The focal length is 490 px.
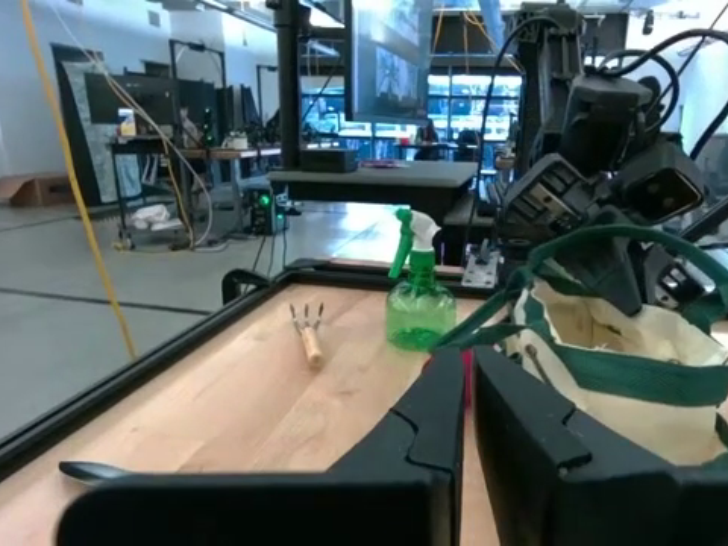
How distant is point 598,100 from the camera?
0.386 metres

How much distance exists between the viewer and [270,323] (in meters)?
0.666

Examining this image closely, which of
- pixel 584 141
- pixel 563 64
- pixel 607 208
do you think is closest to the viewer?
pixel 607 208

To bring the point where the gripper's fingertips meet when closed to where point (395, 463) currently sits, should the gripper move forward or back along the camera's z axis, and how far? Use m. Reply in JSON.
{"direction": "back", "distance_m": 0.049}

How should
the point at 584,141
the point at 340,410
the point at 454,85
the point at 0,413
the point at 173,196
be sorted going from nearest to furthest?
1. the point at 584,141
2. the point at 340,410
3. the point at 0,413
4. the point at 454,85
5. the point at 173,196

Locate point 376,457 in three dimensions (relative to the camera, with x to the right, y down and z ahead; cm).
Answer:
(0.2, 2.3, 6.1)

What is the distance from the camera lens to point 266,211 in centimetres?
502.2

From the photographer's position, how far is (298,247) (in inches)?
145.45

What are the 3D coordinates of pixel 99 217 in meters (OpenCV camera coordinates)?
(-2.759, -0.580, 5.451)

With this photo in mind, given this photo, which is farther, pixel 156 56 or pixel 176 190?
pixel 156 56

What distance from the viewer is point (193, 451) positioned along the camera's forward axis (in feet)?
1.346

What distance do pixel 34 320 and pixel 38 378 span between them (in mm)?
827

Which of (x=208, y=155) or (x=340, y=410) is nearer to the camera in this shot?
(x=340, y=410)

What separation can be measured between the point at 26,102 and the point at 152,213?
7.282 ft

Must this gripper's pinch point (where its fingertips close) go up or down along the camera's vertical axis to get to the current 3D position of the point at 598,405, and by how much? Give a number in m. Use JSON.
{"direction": "down", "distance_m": 0.038}

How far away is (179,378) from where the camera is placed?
527mm

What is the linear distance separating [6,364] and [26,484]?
8.498ft

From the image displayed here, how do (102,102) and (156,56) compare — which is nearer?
(102,102)

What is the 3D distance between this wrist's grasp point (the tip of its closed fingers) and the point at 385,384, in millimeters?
410

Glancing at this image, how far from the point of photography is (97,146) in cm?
499.5

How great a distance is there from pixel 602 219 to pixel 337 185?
2.811 ft

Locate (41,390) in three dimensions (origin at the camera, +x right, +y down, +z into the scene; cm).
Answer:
(-138.5, 51.0, 225.7)

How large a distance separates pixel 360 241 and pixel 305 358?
10.755 feet

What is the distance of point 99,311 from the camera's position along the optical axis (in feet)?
10.405

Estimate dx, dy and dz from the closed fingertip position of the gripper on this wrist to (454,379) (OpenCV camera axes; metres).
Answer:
(-0.006, -0.001, -0.023)

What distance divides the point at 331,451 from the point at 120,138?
4.815 metres

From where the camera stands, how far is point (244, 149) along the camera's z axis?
4.890m
